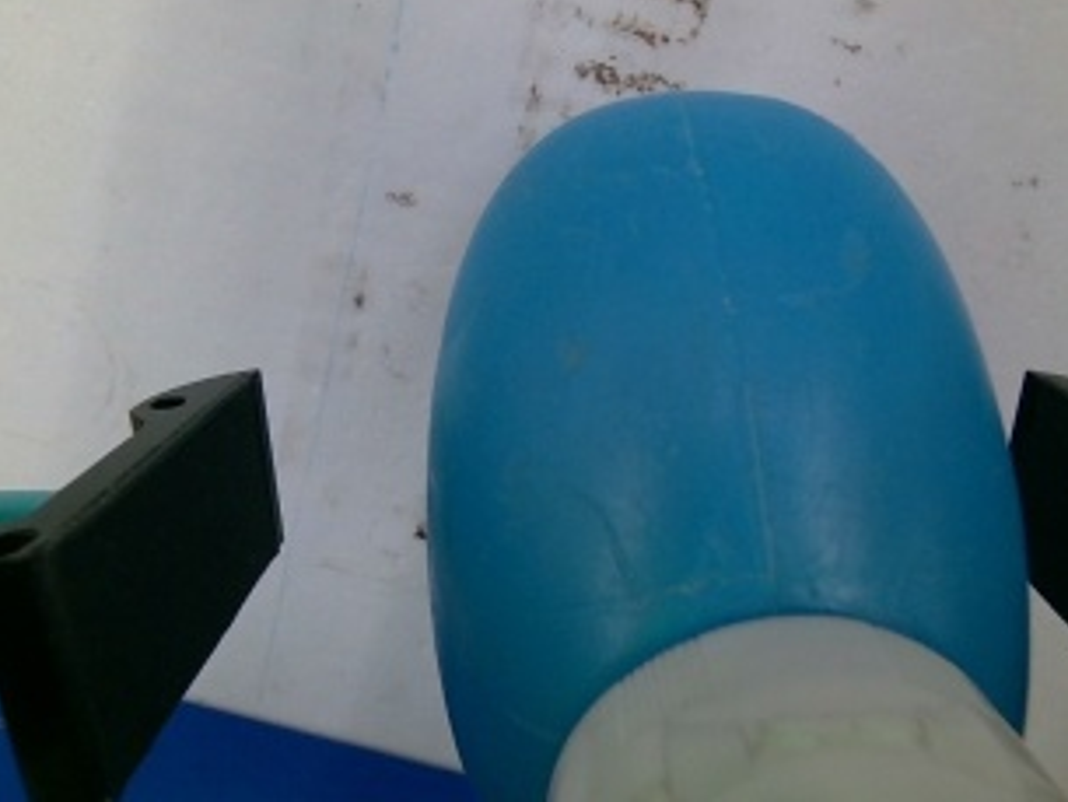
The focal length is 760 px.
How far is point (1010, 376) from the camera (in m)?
0.228
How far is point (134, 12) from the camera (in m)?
0.197
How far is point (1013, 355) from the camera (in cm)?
22.6
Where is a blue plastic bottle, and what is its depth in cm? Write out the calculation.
Location: (719, 397)
Edge pixels: (432, 448), (1003, 448)
Apparent span = 1003 - 432 = 571 px
Actual span: about 4.3 cm
Depth = focal length * actual span / apparent span = 760 * 4.3 / 571 = 5.7 cm
